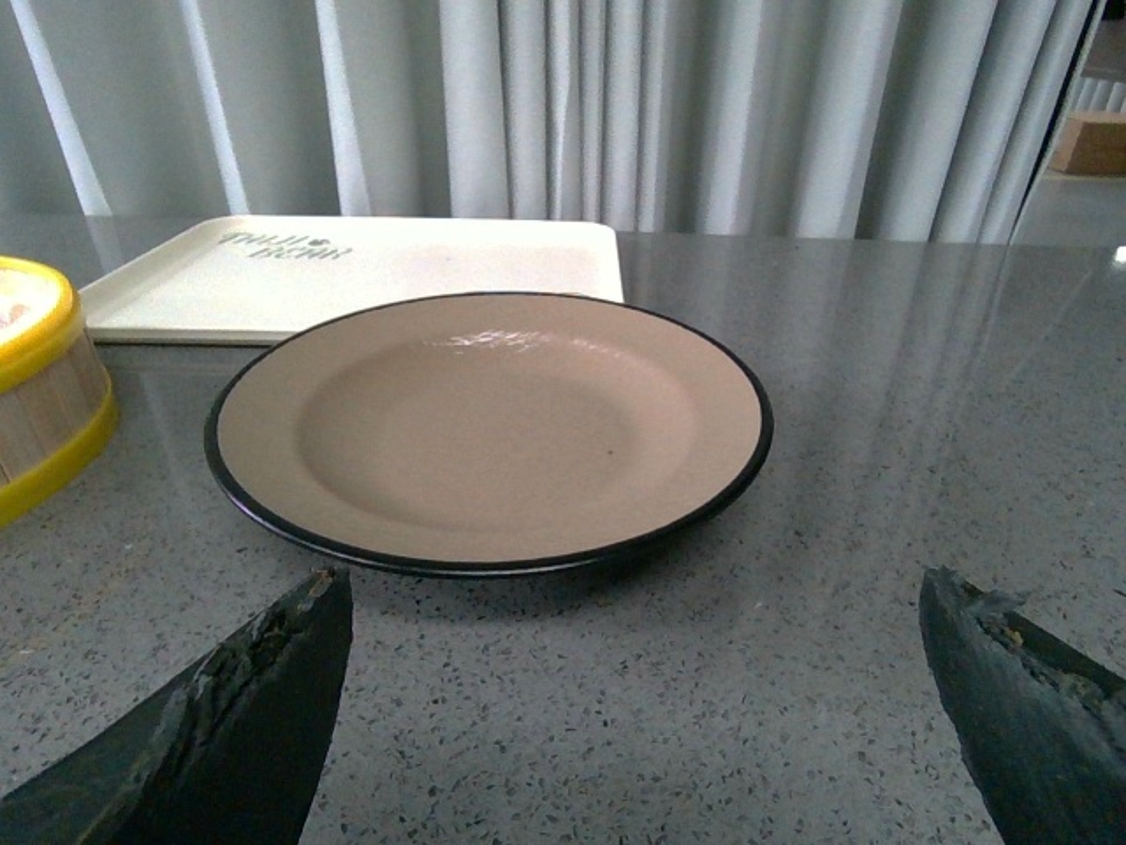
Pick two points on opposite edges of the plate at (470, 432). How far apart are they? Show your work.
Actual size ~ 20.9 cm
Opposite edges: (206, 444), (770, 424)
Apparent size = sqrt((770 - 206)**2 + (444 - 424)**2) = 564 px
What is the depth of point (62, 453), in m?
0.310
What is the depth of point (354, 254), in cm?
61.1
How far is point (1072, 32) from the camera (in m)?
0.564
